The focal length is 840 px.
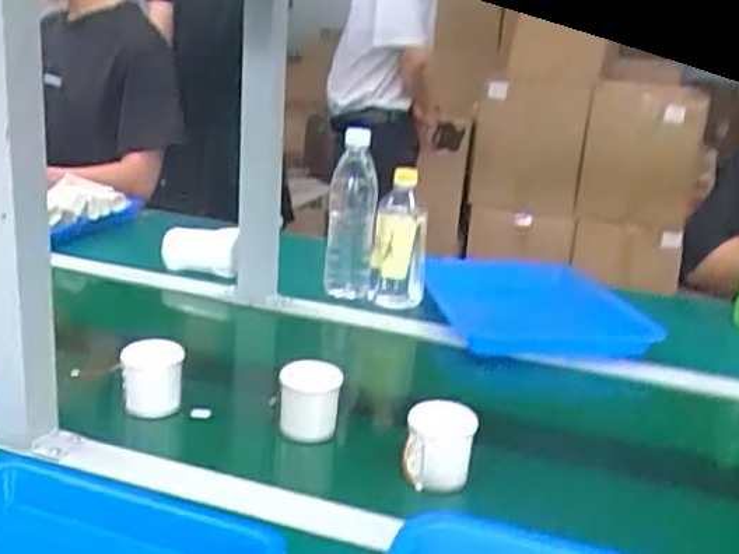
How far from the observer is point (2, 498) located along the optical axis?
2.055 feet

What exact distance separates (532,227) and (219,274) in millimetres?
1705

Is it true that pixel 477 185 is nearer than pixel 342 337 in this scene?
No

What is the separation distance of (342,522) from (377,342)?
0.435 meters

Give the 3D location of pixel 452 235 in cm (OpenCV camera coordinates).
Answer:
(26.3, -13.0, 266.1)

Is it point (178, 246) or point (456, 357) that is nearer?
point (456, 357)

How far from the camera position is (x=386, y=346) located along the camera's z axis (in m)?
1.082

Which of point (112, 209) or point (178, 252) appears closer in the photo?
point (178, 252)

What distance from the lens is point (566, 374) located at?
3.286 ft

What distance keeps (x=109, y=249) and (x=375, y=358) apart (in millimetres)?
460

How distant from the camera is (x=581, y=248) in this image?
283.2cm

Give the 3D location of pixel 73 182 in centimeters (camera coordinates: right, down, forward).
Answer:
(-50.5, -16.1, 143.2)

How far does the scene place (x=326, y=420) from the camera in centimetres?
76.3

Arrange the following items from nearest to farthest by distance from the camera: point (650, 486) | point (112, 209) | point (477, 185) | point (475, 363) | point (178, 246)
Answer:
point (650, 486), point (475, 363), point (178, 246), point (112, 209), point (477, 185)

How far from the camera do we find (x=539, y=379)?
101.5 cm

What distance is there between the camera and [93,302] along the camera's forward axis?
1.278 meters

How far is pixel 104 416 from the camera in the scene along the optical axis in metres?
0.795

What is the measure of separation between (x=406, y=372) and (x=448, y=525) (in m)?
0.497

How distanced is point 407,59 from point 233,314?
101.4 cm

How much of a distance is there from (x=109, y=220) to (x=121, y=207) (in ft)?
0.212

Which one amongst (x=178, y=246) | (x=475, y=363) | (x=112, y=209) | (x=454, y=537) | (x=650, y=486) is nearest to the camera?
(x=454, y=537)

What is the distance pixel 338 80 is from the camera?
6.660 feet

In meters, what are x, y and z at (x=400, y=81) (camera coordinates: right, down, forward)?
(0.078, -0.486, 2.095)
